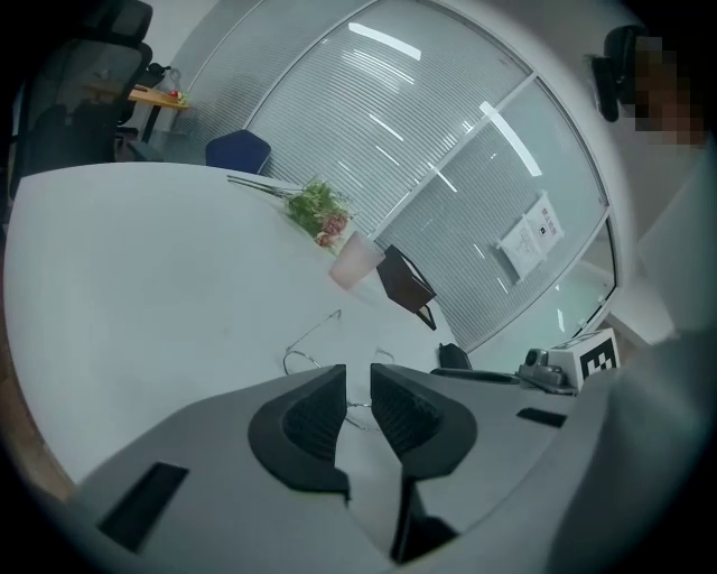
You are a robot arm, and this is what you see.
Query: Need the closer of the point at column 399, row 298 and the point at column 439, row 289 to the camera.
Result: the point at column 399, row 298
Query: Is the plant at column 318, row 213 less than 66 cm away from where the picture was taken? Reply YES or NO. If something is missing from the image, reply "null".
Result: YES
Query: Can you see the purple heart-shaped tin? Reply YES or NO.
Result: NO
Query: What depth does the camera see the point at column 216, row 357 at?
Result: 10.5 cm
